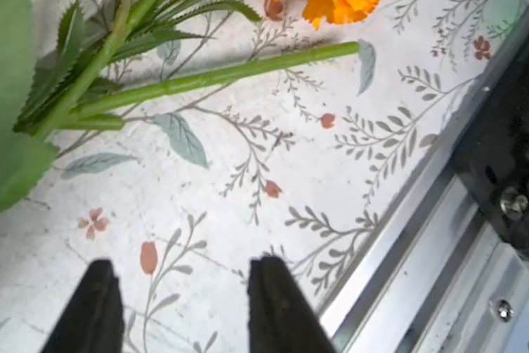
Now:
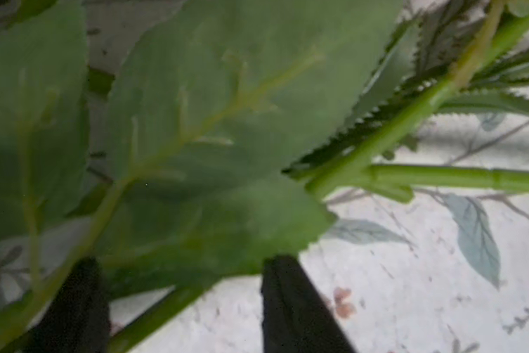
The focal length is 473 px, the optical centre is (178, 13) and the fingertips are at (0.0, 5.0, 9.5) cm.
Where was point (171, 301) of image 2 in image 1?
out of view
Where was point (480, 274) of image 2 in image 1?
[193, 163]
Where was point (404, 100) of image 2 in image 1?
[92, 57]
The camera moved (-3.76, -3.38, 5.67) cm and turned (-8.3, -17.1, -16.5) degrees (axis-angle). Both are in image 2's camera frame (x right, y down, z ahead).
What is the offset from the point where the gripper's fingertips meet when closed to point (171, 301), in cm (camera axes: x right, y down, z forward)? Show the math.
In image 1: out of view, so can't triangulate
Estimated depth ≈ 11.5 cm
Right of the camera ≈ -0.2 cm
Down from the camera ≈ 6.6 cm
From the fingertips = (right, down, depth) - fingertips = (-0.2, 6.6, 11.5) - (0.0, 5.0, 9.5) = (-0.2, 1.6, 2.0) cm
If I closed now, would that point be between the fingertips? no
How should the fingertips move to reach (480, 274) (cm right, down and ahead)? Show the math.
In image 1: (193, 163)
Lens distortion: small
Without the rotation = (193, 163) rotated by (8.3, 17.1, 16.5) degrees = (300, 114)
Disparity in x = 300 - 480 = -180 px
Pixels from centre = 300 - 178 = 122 px
Depth = (focal length × move right - pixels from centre × move ahead) / disparity = (473 × (-3.76) - 122 × 5.67) / (-180) = (-1778.48 - 691.74) / (-180) = -2470.22 / (-180) = 13.7 cm
Right of the camera ≈ 8.8 cm
Down from the camera ≈ 7.1 cm
From the fingertips = (right, down, depth) - fingertips = (8.8, 7.1, 13.7) - (0.0, 5.0, 9.5) = (8.8, 2.1, 4.2) cm
If I closed now, would that point be between the fingertips? no
